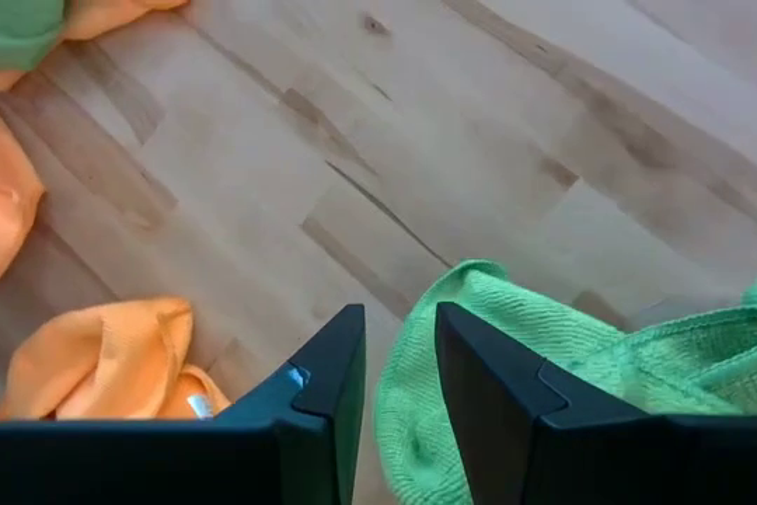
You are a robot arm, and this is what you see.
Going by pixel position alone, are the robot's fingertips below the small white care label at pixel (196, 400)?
No
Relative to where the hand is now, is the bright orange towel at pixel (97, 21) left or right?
left
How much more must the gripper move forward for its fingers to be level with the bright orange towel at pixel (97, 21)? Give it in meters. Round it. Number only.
0.26
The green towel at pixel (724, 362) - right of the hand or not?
Yes
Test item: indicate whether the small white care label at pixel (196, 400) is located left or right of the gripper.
left
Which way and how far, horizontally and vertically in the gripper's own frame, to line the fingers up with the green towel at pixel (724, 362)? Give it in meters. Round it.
right by 0.09; down by 0.02
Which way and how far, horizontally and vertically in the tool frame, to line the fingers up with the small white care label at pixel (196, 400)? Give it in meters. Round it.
left by 0.12; down by 0.13
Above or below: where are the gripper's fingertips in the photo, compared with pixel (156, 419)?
Above
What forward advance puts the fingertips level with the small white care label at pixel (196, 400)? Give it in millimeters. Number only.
138
